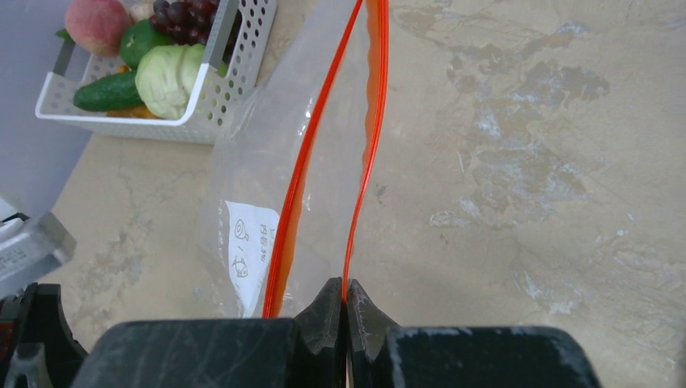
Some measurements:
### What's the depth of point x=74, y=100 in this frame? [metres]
Somewhere near 0.445 m.

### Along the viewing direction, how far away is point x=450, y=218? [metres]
Looks like 0.292 m.

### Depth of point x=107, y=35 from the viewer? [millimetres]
Around 452 mm.

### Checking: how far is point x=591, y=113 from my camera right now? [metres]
The camera is 0.266 m from point x=591, y=113.

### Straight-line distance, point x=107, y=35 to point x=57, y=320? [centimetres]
Around 38.7 cm, point to point.

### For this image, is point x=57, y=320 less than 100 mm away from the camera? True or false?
False.

